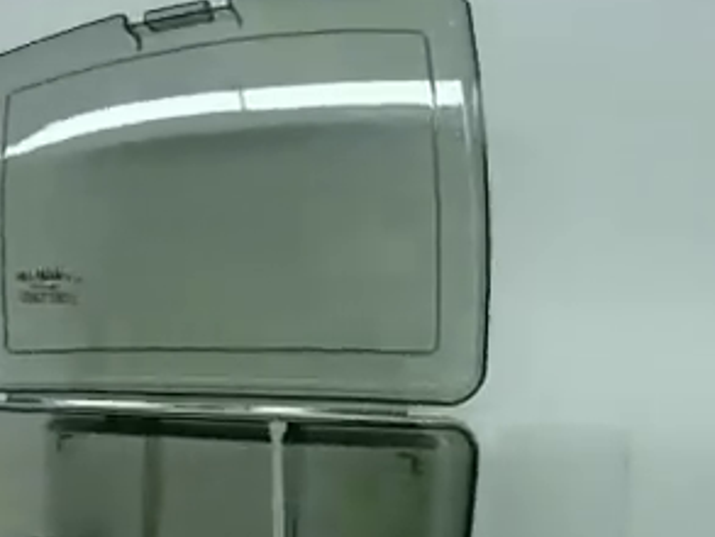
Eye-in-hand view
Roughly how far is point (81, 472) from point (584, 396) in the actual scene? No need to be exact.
191 mm
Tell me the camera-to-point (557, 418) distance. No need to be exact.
168 mm
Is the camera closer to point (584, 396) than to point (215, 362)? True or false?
false
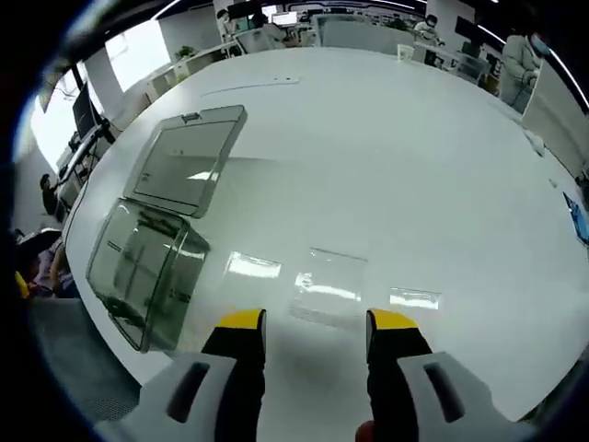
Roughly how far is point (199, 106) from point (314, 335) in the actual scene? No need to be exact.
516 mm
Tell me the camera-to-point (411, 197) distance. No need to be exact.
180 mm
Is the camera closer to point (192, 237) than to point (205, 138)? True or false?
true
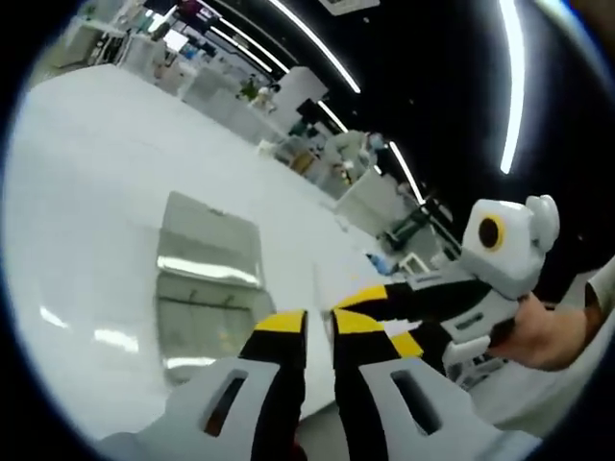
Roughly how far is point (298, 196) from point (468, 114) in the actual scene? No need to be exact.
3008 mm
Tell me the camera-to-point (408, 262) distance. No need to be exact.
1246 mm
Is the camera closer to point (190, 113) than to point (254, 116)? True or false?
true
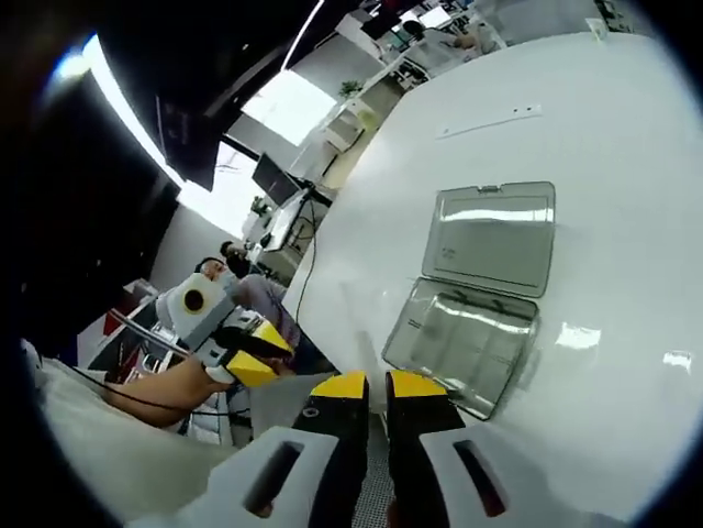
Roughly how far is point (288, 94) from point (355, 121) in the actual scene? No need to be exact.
1622 mm
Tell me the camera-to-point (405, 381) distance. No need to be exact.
98 mm
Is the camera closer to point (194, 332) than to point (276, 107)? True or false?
true
